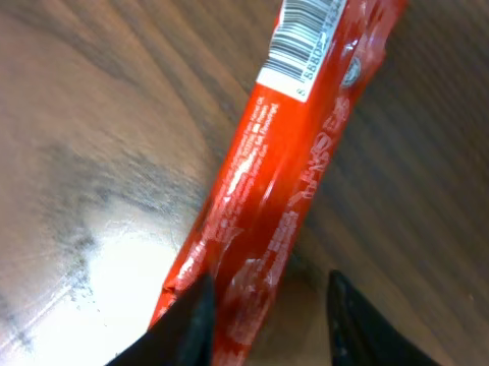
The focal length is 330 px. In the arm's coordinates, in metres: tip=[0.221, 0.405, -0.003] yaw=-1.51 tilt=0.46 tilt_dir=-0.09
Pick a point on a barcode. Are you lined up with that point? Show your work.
Barcode: pixel (310, 16)
Spot straight below the gripper: (264, 302)
Error right in the image ≈ 0.010 m
Error up in the image ≈ 0.078 m
Image right, in the arm's axes = (cos(yaw), sin(yaw)) = (cos(-1.51), sin(-1.51)) = (0.061, -0.998)
Image up, in the arm's axes = (-sin(yaw), cos(yaw)) = (0.998, 0.061)
Move = error right · image right + error up · image up = 0.010 · (0.061, -0.998) + 0.078 · (0.998, 0.061) = (0.078, -0.005) m
New position = tip + move = (0.221, 0.405) + (0.078, -0.005) = (0.299, 0.400) m
Distance to move = √(0.078² + (-0.005)²) = 0.078 m
Lined up (within 0.02 m)? 0.078 ≥ 0.02, so no
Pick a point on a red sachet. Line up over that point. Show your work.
Red sachet: pixel (325, 55)
Spot straight below the gripper: (264, 302)
Error right in the image ≈ 0.014 m
Error up in the image ≈ 0.067 m
Image right, in the arm's axes = (cos(yaw), sin(yaw)) = (cos(-1.51), sin(-1.51)) = (0.061, -0.998)
Image up, in the arm's axes = (-sin(yaw), cos(yaw)) = (0.998, 0.061)
Move = error right · image right + error up · image up = 0.014 · (0.061, -0.998) + 0.067 · (0.998, 0.061) = (0.068, -0.010) m
New position = tip + move = (0.221, 0.405) + (0.068, -0.010) = (0.289, 0.395) m
Distance to move = √(0.068² + (-0.010)²) = 0.069 m
Lined up already (within 0.02 m)? 0.069 ≥ 0.02, so no
